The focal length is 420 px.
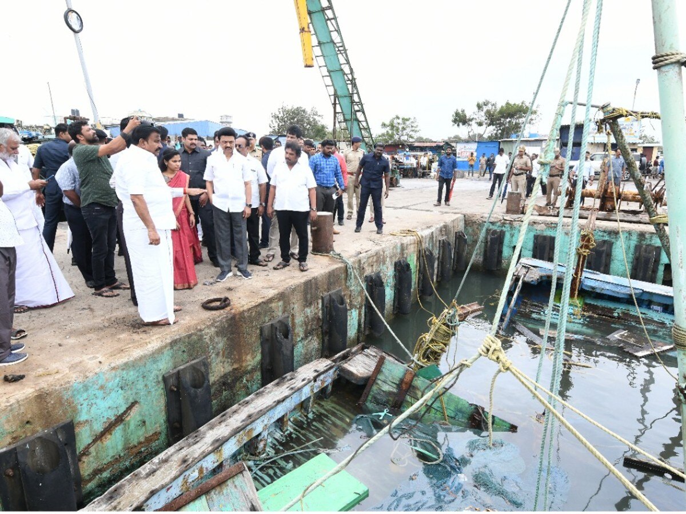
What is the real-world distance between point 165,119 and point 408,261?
34455 millimetres

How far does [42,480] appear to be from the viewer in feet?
8.51

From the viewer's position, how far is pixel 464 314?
4449 mm

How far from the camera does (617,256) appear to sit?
343 inches

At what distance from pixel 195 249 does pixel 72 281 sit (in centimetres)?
141

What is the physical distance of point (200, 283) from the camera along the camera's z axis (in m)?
4.88

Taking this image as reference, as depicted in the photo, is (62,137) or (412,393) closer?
(412,393)

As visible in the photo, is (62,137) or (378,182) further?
(378,182)

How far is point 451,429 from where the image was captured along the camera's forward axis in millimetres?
4164

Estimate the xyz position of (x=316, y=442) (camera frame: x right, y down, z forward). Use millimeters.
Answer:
(-252, 1799, 4074)

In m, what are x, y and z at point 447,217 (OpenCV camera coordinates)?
(2.40, -0.90, 9.71)

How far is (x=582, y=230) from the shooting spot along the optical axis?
859 cm

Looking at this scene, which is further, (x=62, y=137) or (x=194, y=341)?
(x=62, y=137)

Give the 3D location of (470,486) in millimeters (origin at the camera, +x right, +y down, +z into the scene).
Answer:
(1063, 1923, 3521)

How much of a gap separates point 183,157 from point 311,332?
2.81 metres

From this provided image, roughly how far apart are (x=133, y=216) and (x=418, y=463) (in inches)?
129

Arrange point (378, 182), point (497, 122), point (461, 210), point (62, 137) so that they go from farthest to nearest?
point (497, 122) > point (461, 210) > point (378, 182) > point (62, 137)

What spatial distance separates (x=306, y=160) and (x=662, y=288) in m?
6.16

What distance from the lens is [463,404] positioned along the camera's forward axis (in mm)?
4242

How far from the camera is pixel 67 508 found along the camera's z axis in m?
2.73

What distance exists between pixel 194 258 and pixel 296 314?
180 cm

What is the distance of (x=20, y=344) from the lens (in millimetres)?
3193

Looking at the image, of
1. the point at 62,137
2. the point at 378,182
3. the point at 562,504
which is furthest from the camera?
the point at 378,182
